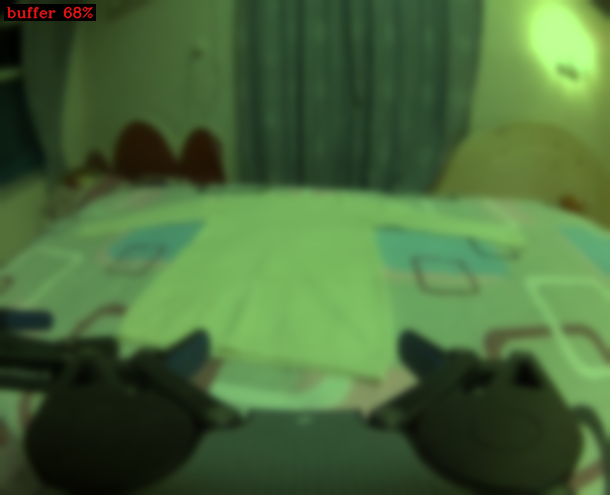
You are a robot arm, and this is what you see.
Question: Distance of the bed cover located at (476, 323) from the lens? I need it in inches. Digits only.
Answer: 13.8

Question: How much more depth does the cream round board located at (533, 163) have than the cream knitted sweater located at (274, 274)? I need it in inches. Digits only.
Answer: 32.3

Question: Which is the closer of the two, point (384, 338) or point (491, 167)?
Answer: point (384, 338)

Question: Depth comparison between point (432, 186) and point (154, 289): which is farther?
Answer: point (432, 186)

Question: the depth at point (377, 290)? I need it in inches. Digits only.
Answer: 16.7

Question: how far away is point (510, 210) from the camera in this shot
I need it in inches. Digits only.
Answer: 26.5

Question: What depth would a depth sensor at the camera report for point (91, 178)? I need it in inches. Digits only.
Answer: 57.5

